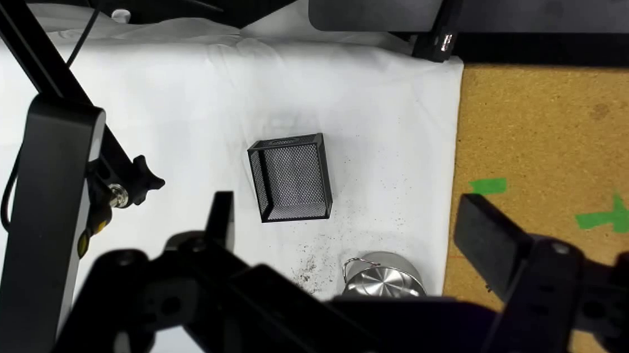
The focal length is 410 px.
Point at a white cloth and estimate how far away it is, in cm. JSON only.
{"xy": [205, 87], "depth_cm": 63.7}
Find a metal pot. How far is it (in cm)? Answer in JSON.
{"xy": [381, 274], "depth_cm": 61.3}
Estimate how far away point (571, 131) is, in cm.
53.3
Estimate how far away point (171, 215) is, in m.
0.71
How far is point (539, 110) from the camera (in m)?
0.54
